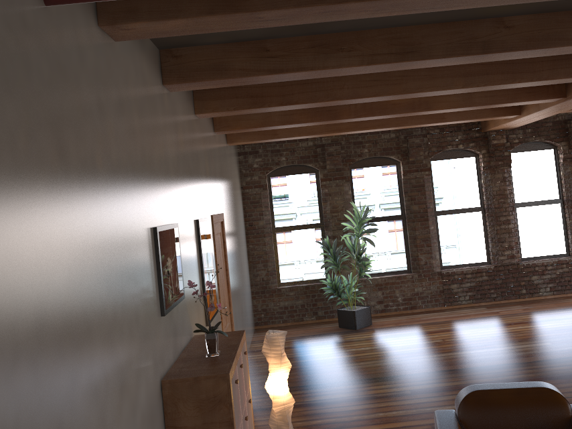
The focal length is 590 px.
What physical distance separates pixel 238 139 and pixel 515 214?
542 cm

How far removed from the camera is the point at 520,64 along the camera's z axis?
19.0 feet

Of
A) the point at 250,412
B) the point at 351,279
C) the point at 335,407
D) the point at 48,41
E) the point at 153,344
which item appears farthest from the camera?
the point at 351,279

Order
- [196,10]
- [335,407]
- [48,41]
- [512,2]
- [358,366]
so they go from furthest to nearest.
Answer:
1. [358,366]
2. [335,407]
3. [512,2]
4. [196,10]
5. [48,41]

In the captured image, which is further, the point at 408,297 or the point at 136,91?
the point at 408,297

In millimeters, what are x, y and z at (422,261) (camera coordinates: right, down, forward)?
(2450, 833, 10675)

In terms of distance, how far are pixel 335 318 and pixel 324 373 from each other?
3175 millimetres

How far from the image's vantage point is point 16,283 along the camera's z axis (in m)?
1.86

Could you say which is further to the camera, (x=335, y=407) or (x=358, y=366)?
(x=358, y=366)

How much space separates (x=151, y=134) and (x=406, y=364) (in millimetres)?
5011

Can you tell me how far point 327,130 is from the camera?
8734 mm

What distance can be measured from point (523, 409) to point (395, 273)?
267 inches

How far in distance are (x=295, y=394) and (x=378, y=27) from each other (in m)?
4.32

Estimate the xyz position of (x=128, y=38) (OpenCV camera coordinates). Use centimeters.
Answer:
(-84, -94, 313)

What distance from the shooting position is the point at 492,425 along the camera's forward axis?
4.09 m

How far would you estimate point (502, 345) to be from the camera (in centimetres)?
794

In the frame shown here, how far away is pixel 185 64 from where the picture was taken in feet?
14.3

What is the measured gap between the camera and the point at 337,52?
14.2 ft

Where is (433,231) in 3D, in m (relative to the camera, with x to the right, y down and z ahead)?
(2.67, 0.31, 10.71)

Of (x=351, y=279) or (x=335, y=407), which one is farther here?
(x=351, y=279)

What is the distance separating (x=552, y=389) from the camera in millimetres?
4091

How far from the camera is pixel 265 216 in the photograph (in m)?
10.7

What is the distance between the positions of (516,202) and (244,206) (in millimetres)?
4982
